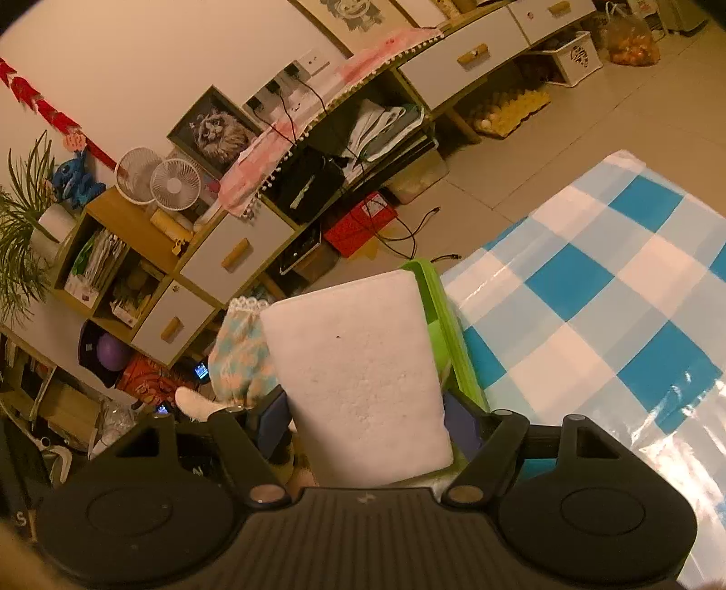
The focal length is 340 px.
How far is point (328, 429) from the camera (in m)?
0.13
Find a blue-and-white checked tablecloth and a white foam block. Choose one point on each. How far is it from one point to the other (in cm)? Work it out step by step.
Blue-and-white checked tablecloth: at (604, 295), depth ~ 19.4 cm
White foam block: at (359, 377), depth ~ 12.8 cm
Difference across the image ~ 17.4 cm
Depth difference = 19.4 - 12.8 = 6.6 cm
Straight-line distance = sqrt(difference across the image**2 + depth difference**2) = sqrt(17.4**2 + 6.6**2) = 18.6 cm
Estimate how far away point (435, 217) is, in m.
0.91
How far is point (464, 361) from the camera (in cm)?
17.4
